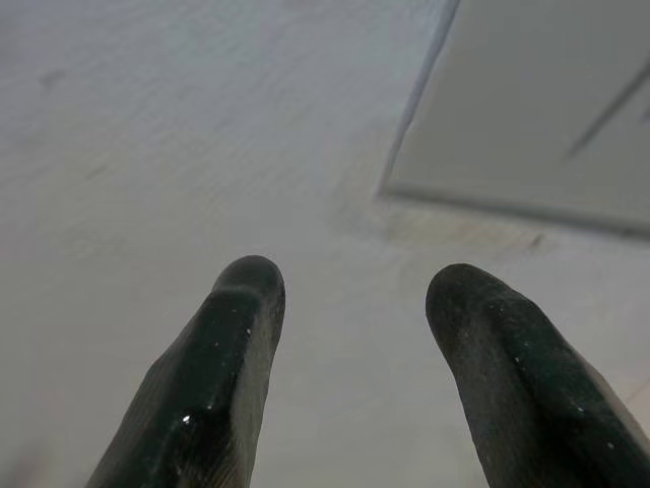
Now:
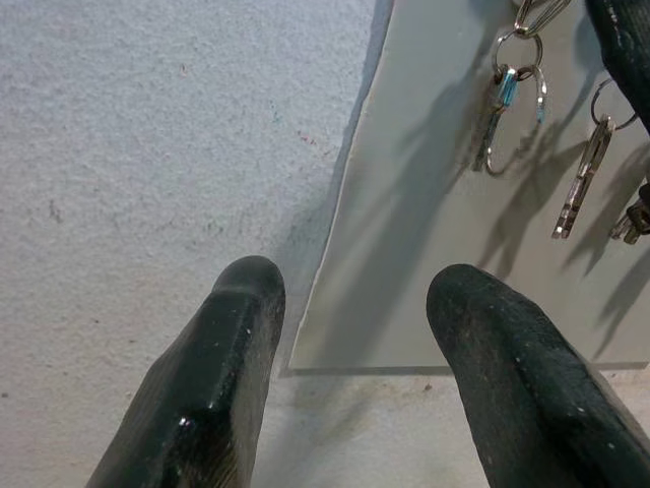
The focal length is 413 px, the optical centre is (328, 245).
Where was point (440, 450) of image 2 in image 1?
[556, 310]
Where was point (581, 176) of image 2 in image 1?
out of view
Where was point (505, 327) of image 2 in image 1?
on the gripper
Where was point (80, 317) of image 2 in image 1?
[254, 110]
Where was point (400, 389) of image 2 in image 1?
[532, 234]
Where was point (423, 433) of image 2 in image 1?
[543, 287]
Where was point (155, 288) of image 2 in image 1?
[322, 84]
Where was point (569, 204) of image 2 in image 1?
out of view
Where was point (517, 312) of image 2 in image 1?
on the gripper
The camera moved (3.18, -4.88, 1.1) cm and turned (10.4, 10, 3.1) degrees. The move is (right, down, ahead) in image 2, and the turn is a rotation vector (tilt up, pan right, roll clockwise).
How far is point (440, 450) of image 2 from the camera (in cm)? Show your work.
In image 1: (556, 310)
Lens distortion: small
Without the rotation = (556, 310) rotated by (-10.4, -10, -3.1) degrees = (481, 371)
Disparity in y = 371 - 450 = -79 px
Pixels from centre = 371 - 245 = 126 px
Depth = (focal length * move down - pixels from centre * move ahead) / disparity = (413 * (-4.88) - 126 * 1.1) / (-79) = (-2015.44 - 138.6) / (-79) = -2154.04 / (-79) = 27.3 cm
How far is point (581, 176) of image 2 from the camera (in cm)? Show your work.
In image 1: out of view, so can't triangulate
Estimated depth ≈ 18.8 cm
